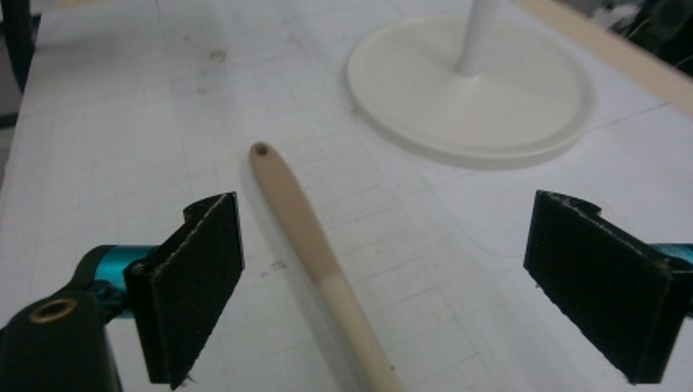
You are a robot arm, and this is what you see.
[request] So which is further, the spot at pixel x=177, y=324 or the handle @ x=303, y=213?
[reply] handle @ x=303, y=213
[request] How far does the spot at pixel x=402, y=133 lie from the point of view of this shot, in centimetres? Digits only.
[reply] 26.0
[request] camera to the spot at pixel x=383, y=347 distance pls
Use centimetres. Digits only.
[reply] 18.1
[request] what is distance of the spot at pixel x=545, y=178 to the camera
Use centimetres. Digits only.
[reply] 24.9
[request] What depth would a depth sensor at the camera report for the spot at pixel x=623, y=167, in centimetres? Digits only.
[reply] 25.5
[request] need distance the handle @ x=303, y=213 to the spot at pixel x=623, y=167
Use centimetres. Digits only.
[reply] 23.2
